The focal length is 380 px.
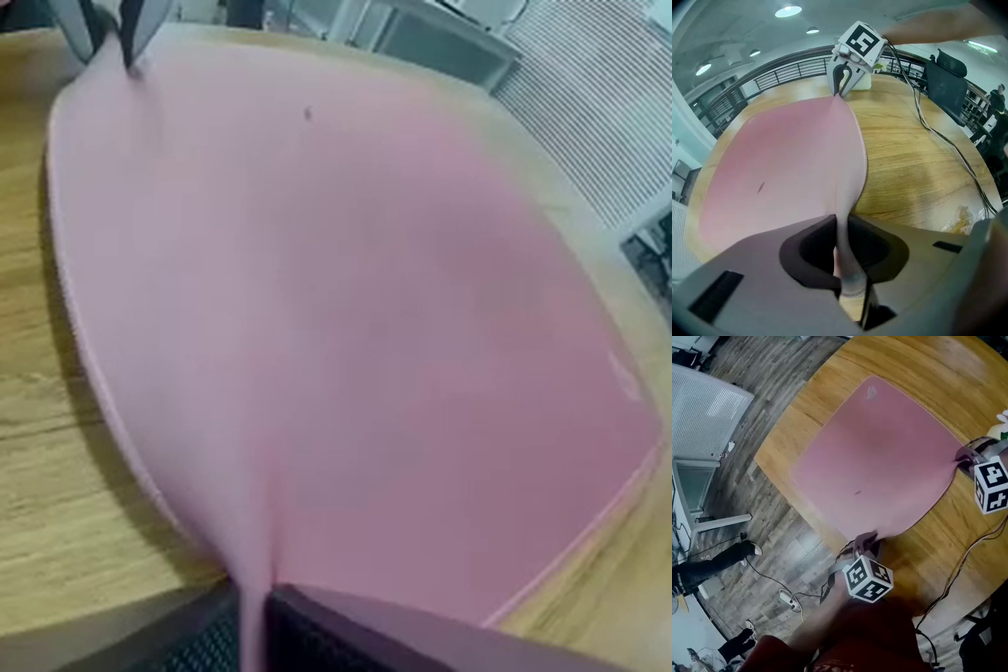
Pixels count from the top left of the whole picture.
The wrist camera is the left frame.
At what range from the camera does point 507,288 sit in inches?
9.00

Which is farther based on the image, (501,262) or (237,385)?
(501,262)

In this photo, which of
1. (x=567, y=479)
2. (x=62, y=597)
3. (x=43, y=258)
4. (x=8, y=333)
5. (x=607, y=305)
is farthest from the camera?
(x=607, y=305)

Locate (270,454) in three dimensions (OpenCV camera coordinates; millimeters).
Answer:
(-22, 40, 124)

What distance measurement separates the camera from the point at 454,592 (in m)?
0.129

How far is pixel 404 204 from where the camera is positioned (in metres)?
0.217

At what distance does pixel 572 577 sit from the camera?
0.569 ft

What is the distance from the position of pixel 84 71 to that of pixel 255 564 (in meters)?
0.316

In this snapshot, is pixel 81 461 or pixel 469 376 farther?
pixel 469 376

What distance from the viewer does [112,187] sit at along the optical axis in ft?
0.477

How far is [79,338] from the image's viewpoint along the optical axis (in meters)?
0.122

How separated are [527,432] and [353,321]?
10.0cm

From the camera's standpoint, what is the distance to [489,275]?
22.2cm

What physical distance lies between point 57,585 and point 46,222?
15.6cm

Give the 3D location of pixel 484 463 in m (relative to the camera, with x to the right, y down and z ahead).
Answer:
(0.065, 0.053, 0.157)

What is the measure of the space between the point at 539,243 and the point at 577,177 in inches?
70.70

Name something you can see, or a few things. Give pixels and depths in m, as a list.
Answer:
- mat (323,300): 0.158 m

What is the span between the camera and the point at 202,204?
0.156 meters
